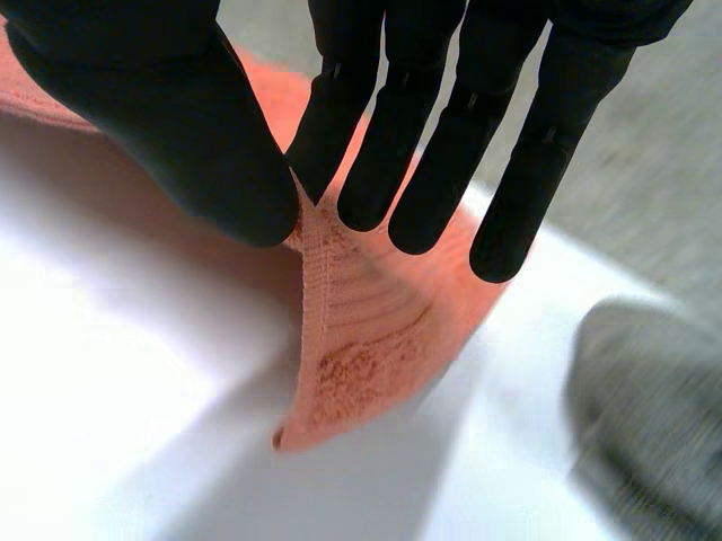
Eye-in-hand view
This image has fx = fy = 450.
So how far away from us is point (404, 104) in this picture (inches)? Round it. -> 5 inches
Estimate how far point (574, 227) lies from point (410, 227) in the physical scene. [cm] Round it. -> 50 centimeters
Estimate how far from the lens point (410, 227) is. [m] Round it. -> 0.13 meters
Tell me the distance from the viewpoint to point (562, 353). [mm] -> 301 millimeters
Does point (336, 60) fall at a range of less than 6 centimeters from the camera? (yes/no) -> No
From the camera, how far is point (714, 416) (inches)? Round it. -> 7 inches
